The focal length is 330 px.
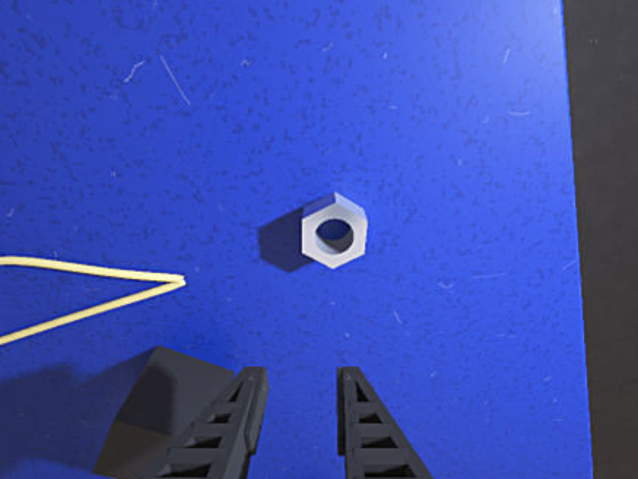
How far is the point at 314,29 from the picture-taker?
115 millimetres

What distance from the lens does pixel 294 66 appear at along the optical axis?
0.392 ft

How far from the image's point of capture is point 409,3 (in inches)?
4.37

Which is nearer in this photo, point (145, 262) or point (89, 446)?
point (145, 262)

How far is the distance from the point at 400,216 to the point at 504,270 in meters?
0.061

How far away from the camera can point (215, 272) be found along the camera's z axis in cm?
15.7

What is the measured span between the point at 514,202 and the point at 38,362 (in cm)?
25.4

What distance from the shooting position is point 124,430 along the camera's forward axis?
0.462 feet

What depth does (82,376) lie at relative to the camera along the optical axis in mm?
187

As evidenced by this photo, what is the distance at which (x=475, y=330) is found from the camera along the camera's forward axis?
173 mm

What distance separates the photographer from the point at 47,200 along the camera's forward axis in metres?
0.142

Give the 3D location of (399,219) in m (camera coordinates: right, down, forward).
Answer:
(0.036, -0.009, 0.145)

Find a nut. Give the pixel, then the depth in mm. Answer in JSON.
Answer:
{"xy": [340, 246], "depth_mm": 143}

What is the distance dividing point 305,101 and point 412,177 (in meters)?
0.052

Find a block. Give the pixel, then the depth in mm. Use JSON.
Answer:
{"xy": [158, 411], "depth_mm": 149}

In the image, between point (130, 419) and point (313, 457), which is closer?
point (130, 419)

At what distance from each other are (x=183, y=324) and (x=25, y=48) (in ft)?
0.408

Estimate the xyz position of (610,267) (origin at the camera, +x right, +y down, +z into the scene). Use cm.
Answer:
(92.6, 9.0, 101.2)
